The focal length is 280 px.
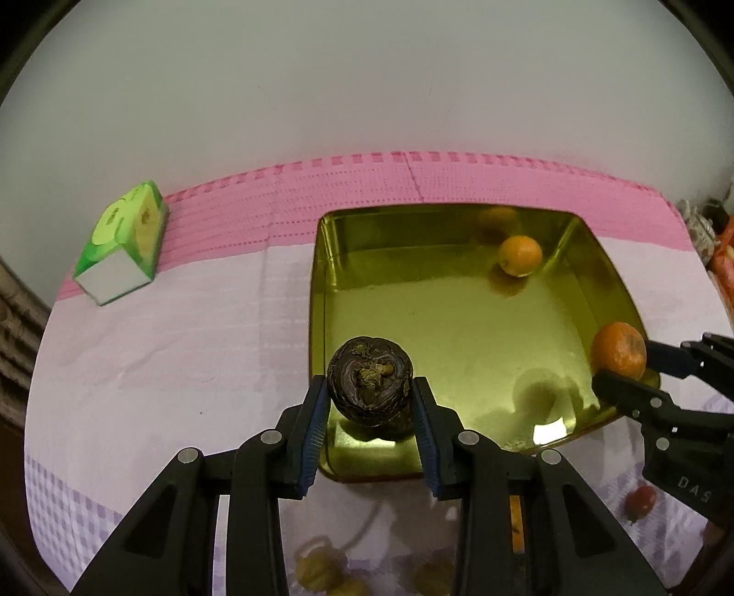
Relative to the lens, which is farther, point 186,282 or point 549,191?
point 549,191

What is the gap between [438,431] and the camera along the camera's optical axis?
82 mm

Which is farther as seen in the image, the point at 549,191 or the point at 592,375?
the point at 549,191

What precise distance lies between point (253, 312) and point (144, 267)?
15.1cm

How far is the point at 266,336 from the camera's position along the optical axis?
0.200 meters

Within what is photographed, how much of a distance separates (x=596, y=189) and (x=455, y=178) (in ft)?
0.829

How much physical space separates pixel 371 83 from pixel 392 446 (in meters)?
0.358

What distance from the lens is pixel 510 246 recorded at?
0.661 feet

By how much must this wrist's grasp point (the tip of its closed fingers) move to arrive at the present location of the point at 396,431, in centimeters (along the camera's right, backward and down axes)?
(1.7, -3.3, 4.0)

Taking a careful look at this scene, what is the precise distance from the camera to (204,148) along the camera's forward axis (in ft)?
0.928

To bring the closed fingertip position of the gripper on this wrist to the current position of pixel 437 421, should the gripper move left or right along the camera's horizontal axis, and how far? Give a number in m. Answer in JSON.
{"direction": "right", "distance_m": 0.023}

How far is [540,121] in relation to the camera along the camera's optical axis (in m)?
0.278

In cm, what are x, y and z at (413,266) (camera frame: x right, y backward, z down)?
(3.6, -22.8, -3.6)

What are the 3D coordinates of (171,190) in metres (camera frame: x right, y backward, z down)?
(-0.294, -0.317, -0.178)

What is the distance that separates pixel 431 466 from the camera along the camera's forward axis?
0.074 m

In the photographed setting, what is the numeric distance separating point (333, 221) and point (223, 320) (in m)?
0.118

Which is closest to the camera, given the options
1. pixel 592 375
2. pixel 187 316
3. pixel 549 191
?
pixel 592 375

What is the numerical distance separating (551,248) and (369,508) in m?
0.271

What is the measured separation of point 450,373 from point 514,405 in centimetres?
5.2

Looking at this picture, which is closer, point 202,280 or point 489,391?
point 489,391

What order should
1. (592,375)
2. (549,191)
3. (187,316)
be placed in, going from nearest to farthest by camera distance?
1. (592,375)
2. (187,316)
3. (549,191)

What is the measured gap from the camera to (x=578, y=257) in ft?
0.681

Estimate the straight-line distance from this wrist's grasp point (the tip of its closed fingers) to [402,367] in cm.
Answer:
2.4

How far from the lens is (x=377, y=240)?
224 millimetres

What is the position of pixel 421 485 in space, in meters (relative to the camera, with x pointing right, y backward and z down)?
(0.031, -0.144, 0.105)

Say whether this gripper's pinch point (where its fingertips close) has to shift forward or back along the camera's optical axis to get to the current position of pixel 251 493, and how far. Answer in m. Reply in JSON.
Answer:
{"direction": "back", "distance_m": 0.077}

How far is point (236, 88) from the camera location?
22.8 centimetres
